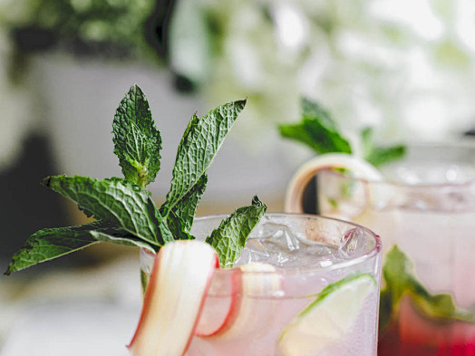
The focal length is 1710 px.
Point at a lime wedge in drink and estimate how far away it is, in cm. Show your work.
Position in the image: (326, 317)
Edges: (284, 355), (373, 276)
Size in the image = √((373 - 284)² + (355 - 276)²) = 119 px
Physical size ≈ 4.0 cm
Distance = focal length · physical size / size in the image = 1710 · 4.0 / 119 = 57.5 cm
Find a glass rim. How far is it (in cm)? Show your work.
Position in the image: (314, 268)
Edges: (141, 250), (381, 248)
Size in the image = √((381 - 141)² + (250 - 248)²) = 240 px
Physical size ≈ 8.1 cm
Distance = focal length · physical size / size in the image = 1710 · 8.1 / 240 = 57.7 cm
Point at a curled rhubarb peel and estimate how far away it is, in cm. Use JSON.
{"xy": [173, 302], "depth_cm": 55.2}
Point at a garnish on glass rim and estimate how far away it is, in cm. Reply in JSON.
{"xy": [153, 221], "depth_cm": 57.8}
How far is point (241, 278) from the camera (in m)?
0.563
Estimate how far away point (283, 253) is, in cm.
62.4
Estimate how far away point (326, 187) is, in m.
0.707
